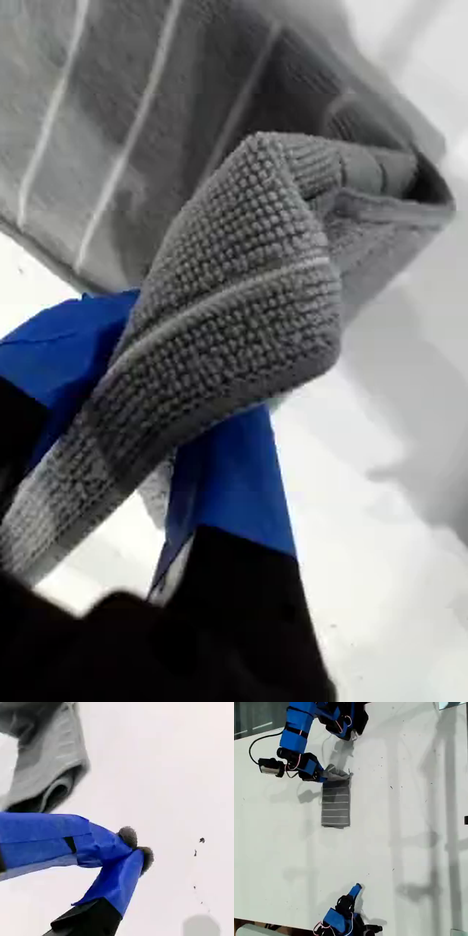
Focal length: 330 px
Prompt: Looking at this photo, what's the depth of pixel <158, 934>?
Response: Approximately 15.1 centimeters.

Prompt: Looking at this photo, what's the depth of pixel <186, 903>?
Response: Approximately 14.6 centimeters.

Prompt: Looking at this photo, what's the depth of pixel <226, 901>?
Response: Approximately 13.1 centimeters.

